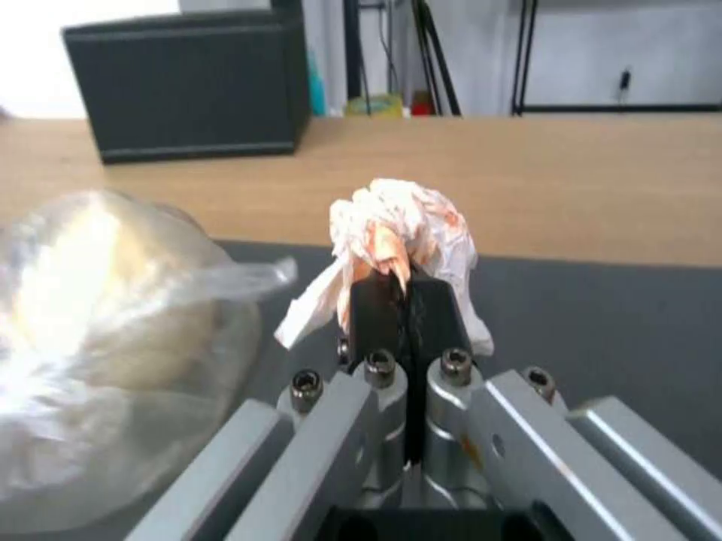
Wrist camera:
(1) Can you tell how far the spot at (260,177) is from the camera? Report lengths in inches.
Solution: ~12.8 inches.
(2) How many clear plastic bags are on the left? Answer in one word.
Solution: One
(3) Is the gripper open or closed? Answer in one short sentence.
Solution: The gripper is closed on a crumpled tissue.
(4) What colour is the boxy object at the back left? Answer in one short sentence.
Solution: The boxy object is black.
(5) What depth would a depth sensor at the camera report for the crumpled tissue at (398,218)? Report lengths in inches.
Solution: ~5.6 inches.
